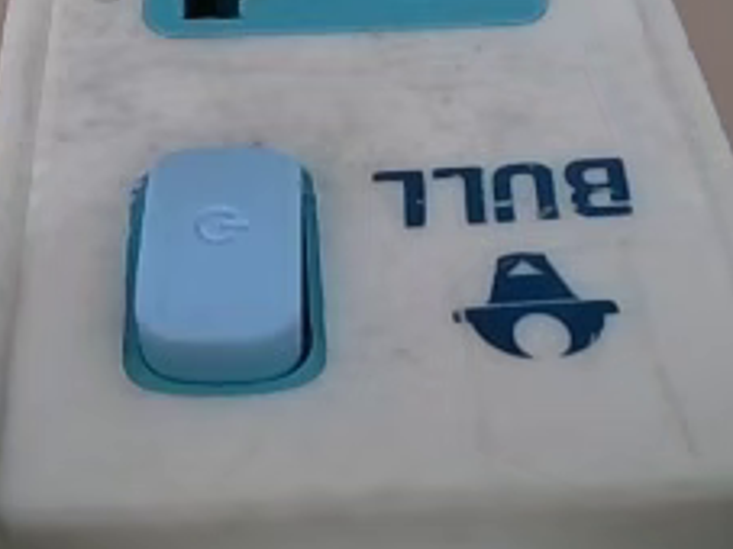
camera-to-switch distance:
0.08 m
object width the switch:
0.01 m
